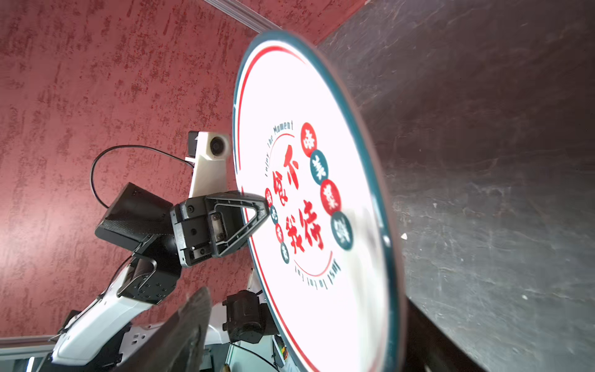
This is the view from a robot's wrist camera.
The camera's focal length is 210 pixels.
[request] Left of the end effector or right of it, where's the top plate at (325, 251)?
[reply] Right
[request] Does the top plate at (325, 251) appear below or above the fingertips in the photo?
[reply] Above
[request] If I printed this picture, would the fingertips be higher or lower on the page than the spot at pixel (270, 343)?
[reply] Higher
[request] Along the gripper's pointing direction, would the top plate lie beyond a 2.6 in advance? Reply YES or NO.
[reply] NO
